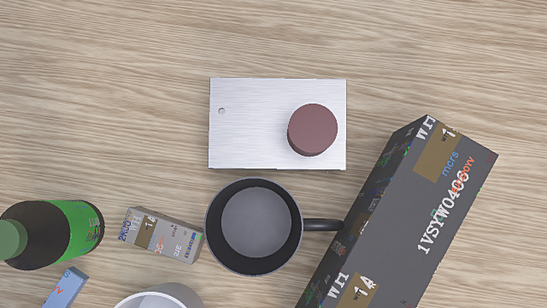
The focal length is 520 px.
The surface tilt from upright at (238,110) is 90°.
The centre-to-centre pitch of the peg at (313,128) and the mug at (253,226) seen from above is 10.0 cm.
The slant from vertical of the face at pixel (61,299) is 90°.
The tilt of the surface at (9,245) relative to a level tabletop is 0°.
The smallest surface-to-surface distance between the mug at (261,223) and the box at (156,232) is 0.8 cm.
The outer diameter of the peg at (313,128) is 4.4 cm.
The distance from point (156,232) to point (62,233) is 8.9 cm.
